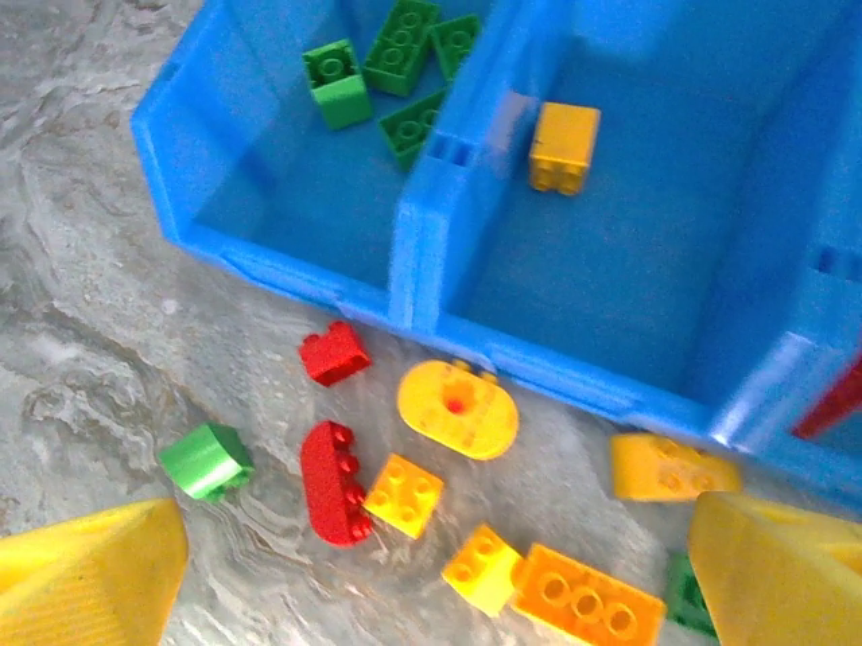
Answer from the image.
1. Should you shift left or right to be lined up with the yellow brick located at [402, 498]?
Left
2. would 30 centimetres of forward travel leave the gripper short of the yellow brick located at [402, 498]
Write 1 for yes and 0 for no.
0
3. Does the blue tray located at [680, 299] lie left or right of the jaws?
Right
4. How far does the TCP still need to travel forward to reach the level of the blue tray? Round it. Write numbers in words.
Twenty-one centimetres
